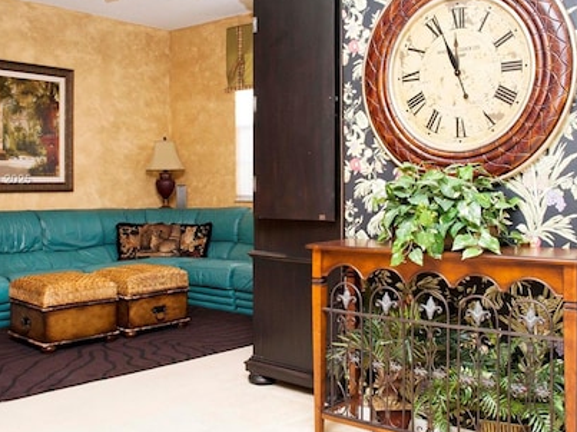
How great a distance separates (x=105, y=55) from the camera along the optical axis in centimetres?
685

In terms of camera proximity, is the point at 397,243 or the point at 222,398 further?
the point at 222,398

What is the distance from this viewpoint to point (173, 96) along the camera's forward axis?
7439 mm

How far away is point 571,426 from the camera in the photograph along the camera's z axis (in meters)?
2.22

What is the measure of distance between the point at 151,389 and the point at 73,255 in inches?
117

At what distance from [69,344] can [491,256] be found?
128 inches

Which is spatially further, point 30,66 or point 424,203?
point 30,66

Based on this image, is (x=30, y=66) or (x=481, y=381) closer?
(x=481, y=381)

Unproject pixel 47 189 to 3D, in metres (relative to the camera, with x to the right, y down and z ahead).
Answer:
(-2.42, -0.27, 6.49)

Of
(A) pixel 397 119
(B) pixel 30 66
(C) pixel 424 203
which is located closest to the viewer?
(C) pixel 424 203

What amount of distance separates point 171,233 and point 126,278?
1.71 metres

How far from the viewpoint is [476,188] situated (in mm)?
2536

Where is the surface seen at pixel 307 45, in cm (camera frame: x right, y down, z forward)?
(10, -92, 337)

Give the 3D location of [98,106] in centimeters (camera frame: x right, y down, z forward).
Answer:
(-204, -118, 684)

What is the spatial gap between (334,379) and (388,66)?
1.48m

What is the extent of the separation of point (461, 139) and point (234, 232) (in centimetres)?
383

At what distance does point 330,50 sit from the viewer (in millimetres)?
3276

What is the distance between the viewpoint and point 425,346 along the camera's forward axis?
9.01 feet

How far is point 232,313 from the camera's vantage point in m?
5.68

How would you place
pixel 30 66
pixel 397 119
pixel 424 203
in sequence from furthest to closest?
pixel 30 66, pixel 397 119, pixel 424 203

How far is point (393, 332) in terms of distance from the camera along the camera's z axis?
9.21 feet

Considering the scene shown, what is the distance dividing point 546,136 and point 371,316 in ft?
3.40

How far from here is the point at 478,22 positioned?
8.85ft
